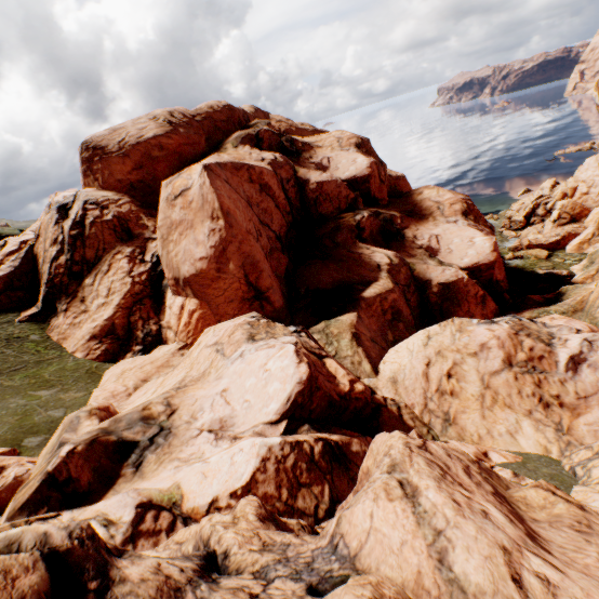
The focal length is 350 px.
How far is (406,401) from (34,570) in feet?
53.1

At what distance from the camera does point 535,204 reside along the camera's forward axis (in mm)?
58204

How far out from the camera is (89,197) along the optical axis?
30.9m

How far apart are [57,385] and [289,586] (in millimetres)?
26427

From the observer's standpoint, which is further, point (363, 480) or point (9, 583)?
point (363, 480)

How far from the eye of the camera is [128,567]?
108 inches

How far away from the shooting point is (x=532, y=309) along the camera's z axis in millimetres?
32422

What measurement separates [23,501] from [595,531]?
13.7 meters

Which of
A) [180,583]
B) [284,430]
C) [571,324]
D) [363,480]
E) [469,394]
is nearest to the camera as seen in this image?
[180,583]

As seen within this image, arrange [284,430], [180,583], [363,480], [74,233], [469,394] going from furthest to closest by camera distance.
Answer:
[74,233] → [469,394] → [284,430] → [363,480] → [180,583]

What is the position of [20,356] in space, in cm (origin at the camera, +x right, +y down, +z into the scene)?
(-2157, 435, 2625)

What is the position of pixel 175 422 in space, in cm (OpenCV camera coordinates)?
(-487, 480, 1352)

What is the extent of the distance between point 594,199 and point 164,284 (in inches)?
2406

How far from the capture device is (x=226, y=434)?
11900 mm

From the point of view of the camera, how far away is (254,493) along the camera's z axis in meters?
9.14

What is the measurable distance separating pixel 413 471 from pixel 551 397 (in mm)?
14393

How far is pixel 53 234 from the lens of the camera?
31.1 m

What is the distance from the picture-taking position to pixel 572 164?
262 ft

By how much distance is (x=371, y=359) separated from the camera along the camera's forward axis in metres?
19.4

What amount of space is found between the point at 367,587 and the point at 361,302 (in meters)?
21.6

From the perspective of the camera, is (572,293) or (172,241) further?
(572,293)

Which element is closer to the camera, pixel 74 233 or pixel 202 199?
pixel 202 199

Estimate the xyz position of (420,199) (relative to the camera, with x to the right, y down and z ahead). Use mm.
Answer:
(14284, -11936, 41304)
